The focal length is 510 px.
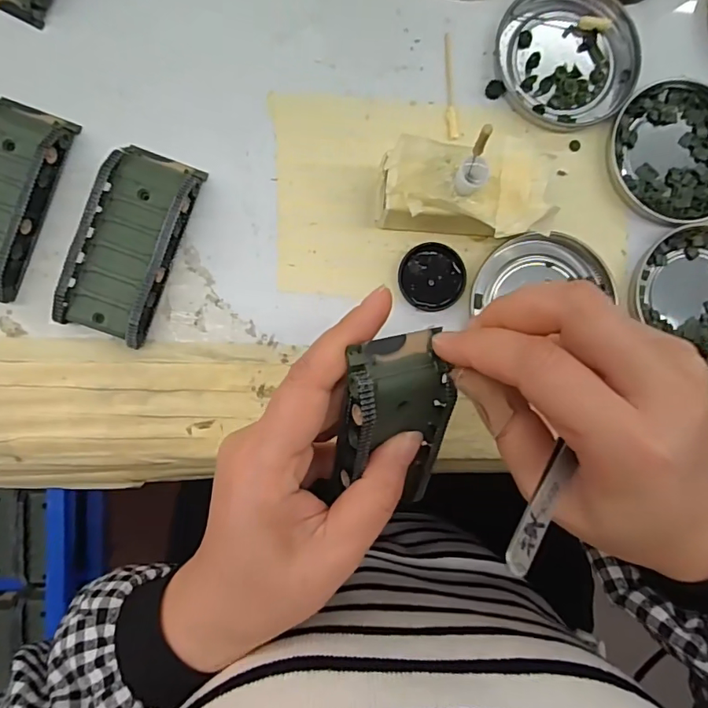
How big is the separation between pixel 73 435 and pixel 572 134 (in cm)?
31.1

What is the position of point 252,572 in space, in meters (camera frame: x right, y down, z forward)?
(-0.037, 0.080, 0.185)

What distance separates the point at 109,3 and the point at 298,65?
0.105m

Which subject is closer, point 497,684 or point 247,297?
point 497,684

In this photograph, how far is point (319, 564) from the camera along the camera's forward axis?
19.0 cm

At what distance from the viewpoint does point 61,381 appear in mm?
259

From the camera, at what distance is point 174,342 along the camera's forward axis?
10.58 inches

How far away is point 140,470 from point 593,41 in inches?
13.52

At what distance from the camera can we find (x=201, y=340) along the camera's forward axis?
0.884 ft

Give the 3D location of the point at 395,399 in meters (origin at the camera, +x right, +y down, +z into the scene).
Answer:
(0.016, 0.017, 0.193)

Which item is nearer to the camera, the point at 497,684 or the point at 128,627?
the point at 497,684

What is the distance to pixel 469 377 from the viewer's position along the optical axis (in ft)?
0.595

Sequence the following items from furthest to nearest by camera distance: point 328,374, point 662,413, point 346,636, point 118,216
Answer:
point 118,216 > point 346,636 > point 328,374 > point 662,413

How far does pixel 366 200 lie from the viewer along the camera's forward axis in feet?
0.905

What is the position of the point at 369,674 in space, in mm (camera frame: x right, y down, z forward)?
(6, 121, 188)

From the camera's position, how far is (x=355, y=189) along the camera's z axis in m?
0.276

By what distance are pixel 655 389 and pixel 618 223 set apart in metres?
0.164

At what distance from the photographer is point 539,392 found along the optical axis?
0.158 meters

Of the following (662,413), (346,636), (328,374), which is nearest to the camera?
(662,413)

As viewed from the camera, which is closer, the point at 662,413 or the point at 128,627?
the point at 662,413

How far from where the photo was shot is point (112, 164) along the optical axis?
0.257 meters

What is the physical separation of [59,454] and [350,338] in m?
0.176

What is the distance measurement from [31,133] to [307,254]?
0.148 m
